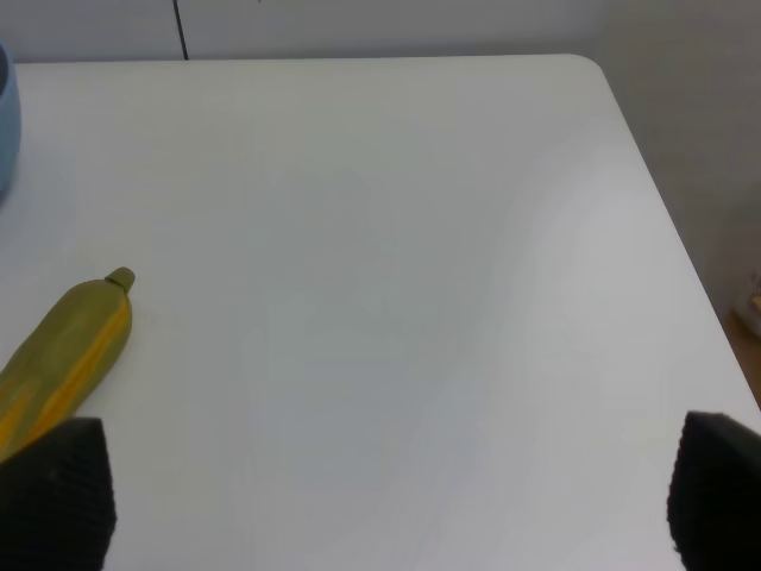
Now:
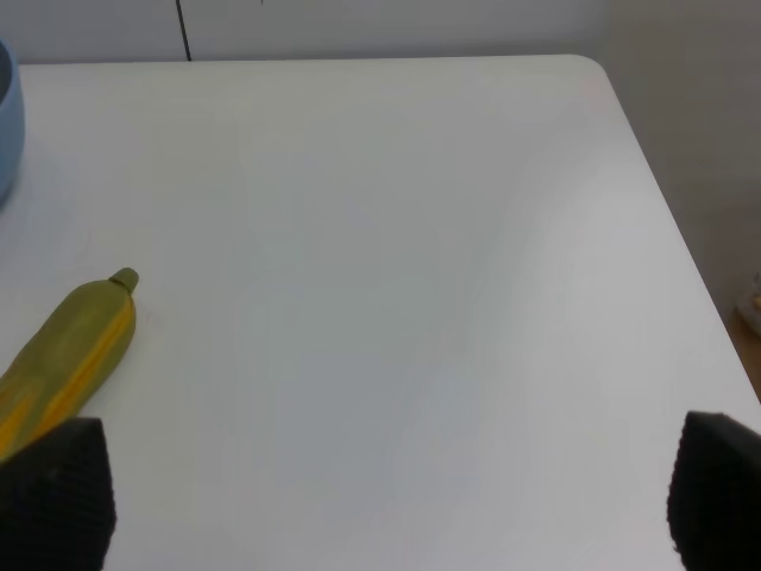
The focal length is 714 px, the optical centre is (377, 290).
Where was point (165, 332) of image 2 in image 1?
[162, 332]
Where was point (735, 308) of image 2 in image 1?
[732, 309]
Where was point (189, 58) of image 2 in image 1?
[186, 57]
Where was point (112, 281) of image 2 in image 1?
[108, 280]
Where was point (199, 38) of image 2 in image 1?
[196, 37]
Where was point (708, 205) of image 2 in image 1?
[705, 205]
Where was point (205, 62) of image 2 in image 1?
[202, 61]
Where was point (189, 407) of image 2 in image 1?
[186, 407]
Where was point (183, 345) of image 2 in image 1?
[180, 345]
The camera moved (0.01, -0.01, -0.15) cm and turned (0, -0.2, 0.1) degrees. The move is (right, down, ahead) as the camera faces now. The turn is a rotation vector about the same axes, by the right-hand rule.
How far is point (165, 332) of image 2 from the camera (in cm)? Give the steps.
Match in image 1: (162, 332)
Lens distortion: small
With the camera's turn undone = (162, 332) rotated by (0, 0.2, -0.1) degrees = (165, 332)
Disparity in x = 165 − 165 = 0 px, too small to triangulate
Depth by eye ≈ 48.3 cm
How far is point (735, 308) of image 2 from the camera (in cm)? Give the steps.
Match in image 1: (732, 309)
Lens distortion: small
With the camera's turn undone = (732, 309) rotated by (0, 0.2, -0.1) degrees = (735, 308)
Disparity in x = 735 − 735 = 0 px, too small to triangulate
Depth by eye ≈ 116.1 cm
